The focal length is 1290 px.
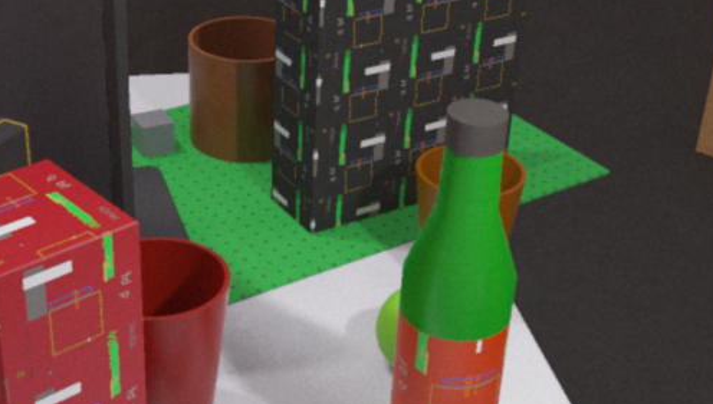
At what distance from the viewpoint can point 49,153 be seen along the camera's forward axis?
75.3 centimetres

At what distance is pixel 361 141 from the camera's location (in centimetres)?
93.8

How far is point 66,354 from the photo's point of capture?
0.56m

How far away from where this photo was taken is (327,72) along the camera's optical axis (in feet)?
2.92

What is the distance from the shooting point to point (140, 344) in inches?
23.29

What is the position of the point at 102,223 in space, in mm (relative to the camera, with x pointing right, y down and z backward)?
(-110, 9, -556)

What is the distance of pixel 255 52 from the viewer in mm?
1089

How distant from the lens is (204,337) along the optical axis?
68.8cm

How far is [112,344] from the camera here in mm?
579

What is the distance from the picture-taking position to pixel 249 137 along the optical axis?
3.383 ft
